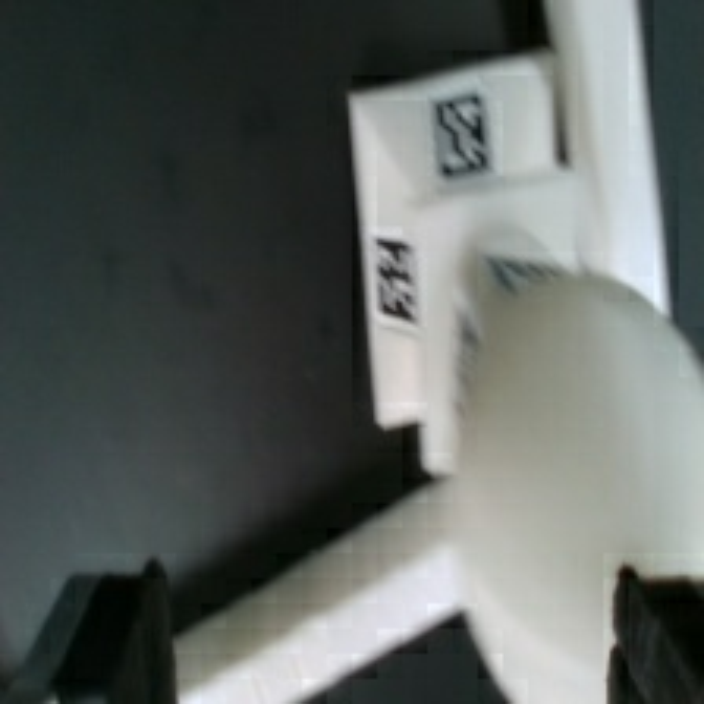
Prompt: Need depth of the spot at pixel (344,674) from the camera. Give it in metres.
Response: 0.280

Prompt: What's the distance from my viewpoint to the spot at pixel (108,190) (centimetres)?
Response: 22.0

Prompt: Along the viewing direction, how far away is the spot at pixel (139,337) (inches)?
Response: 9.2

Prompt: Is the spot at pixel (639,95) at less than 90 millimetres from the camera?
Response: nope

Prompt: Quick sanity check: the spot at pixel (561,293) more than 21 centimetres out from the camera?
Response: nope

